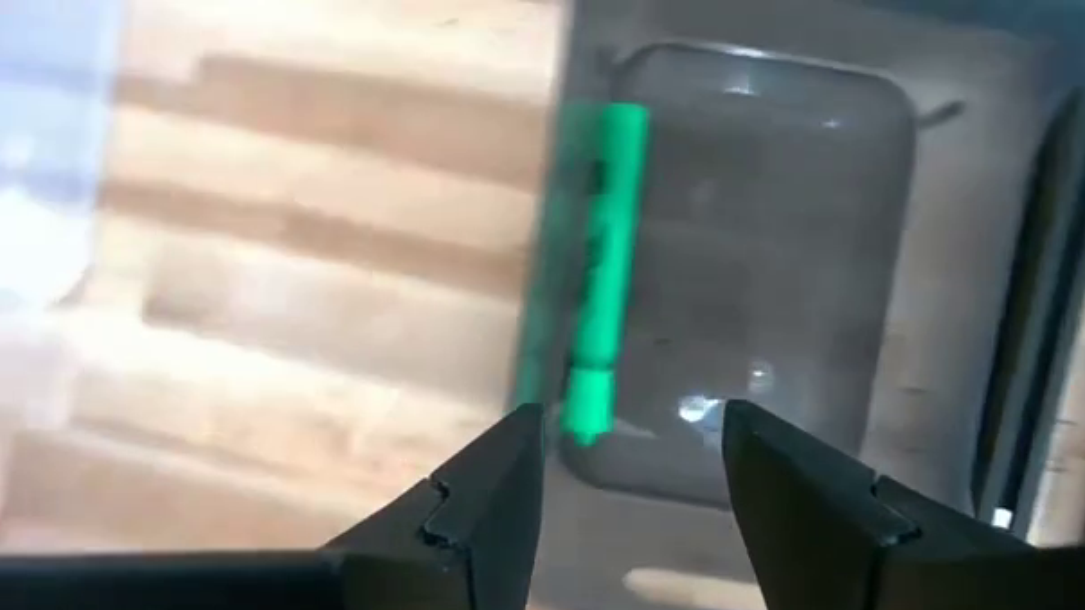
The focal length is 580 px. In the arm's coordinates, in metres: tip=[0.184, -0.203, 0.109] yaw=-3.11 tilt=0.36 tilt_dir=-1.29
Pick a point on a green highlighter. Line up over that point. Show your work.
Green highlighter: at (587, 405)
Going straight down, the gripper lands at: (640, 367)
Gap right in the image ~ -0.019 m
Gap up in the image ~ -0.013 m
Image right, in the arm's axes = (cos(yaw), sin(yaw)) = (cos(-3.11), sin(-3.11)) = (-1.000, -0.032)
Image up, in the arm's axes = (-sin(yaw), cos(yaw)) = (0.032, -1.000)
Move = gap right * image right + gap up * image up = -0.019 * (-1.000, -0.032) + (-0.013) * (0.032, -1.000) = (0.019, 0.014) m
Goal = tip + move = (0.184, -0.203) + (0.019, 0.014) = (0.203, -0.189) m
Length of the move = sqrt(0.019**2 + 0.014**2) = 0.024 m
Lined up before moving (within 0.02 m)? 0.024 >= 0.02, so no
